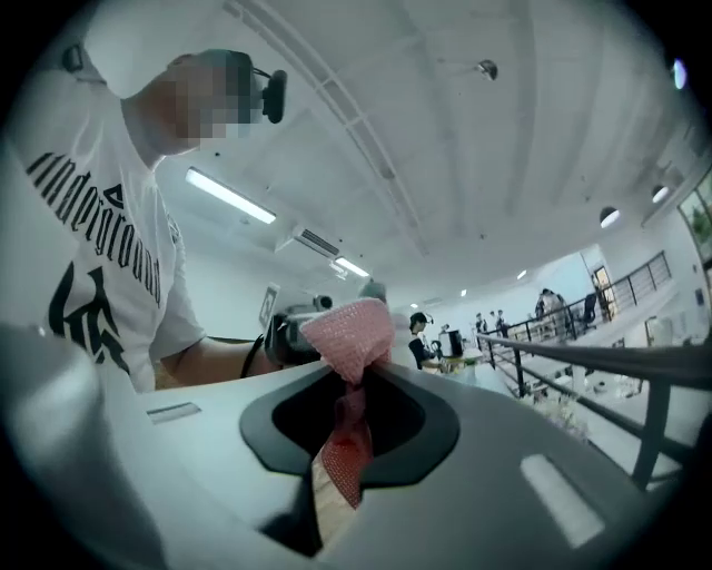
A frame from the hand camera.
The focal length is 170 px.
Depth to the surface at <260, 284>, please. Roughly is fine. Approximately 3.2 m.
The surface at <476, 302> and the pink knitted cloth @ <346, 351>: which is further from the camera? The surface at <476, 302>.
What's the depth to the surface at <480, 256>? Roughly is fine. Approximately 3.6 m.
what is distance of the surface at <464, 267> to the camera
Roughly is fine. Approximately 3.8 m.
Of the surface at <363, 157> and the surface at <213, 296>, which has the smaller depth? The surface at <363, 157>.
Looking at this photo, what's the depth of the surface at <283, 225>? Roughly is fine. Approximately 2.7 m.
